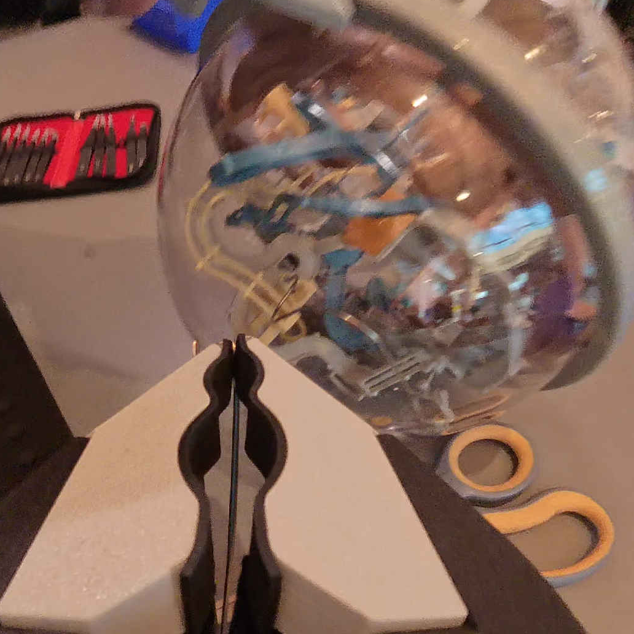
So is pixel (597, 375) further from the camera than 5 inches, would you say? (Y/N)
=> Y
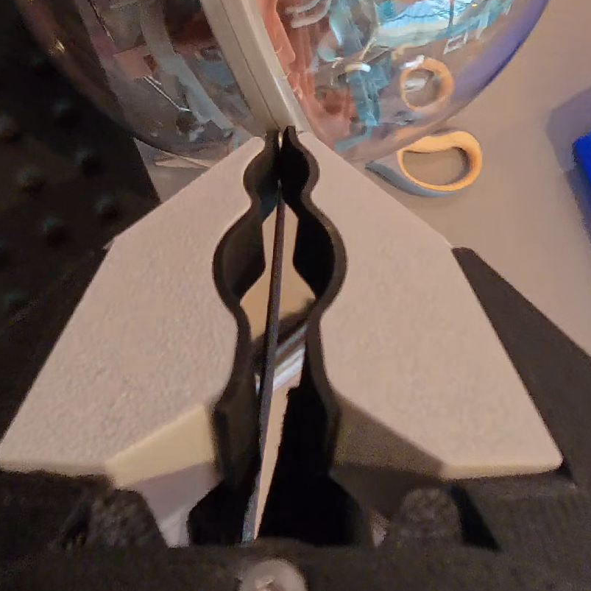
So is pixel (583, 268) further from the camera than 20 inches, would you say? (Y/N)
=> N
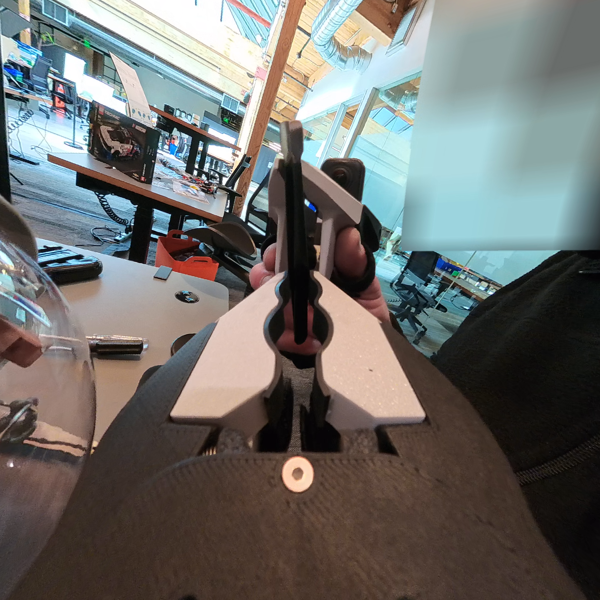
So is pixel (488, 285) further from the camera than 200 inches, would you say? (Y/N)
=> N
